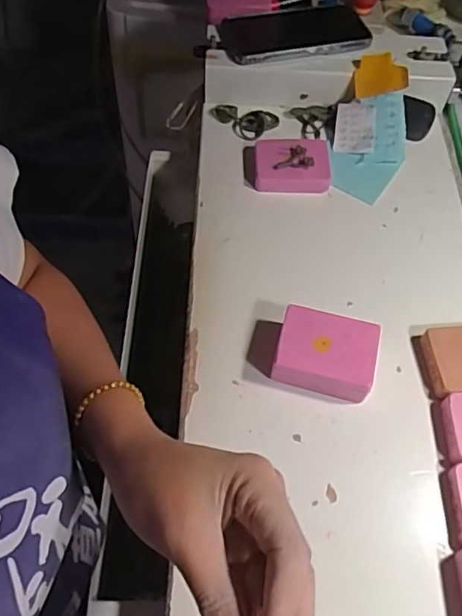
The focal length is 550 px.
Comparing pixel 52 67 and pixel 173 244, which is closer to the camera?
pixel 173 244

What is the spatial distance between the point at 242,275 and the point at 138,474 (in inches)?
9.12

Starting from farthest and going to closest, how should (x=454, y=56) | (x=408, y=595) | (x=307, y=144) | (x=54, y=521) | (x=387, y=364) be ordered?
(x=454, y=56)
(x=307, y=144)
(x=387, y=364)
(x=408, y=595)
(x=54, y=521)

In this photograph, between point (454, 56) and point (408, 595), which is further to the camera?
point (454, 56)

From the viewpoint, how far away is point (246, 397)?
414 millimetres

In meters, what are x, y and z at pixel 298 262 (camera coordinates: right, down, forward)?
(0.059, -0.040, 0.477)

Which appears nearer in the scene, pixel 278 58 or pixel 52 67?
pixel 278 58

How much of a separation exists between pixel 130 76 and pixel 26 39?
0.68 metres

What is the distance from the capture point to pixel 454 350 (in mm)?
422

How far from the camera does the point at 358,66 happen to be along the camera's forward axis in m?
0.55

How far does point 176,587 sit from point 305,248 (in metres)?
0.28

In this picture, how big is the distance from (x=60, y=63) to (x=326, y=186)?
1114 millimetres

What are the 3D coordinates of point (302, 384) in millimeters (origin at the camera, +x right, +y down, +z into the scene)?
(55, 58, 419)

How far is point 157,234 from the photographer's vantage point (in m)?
0.61

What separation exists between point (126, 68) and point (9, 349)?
67.6 cm

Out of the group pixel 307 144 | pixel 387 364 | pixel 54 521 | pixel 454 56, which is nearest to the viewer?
pixel 54 521

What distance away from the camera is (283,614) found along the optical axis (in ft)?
0.74

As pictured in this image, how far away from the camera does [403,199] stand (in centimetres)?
52.1

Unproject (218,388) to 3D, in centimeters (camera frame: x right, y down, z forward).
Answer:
(-1.0, 6.1, 41.6)

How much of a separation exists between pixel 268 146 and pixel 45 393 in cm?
33.0

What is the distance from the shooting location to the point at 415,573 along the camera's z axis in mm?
359

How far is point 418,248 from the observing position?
0.49 metres

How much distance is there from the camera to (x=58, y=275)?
42.7 cm
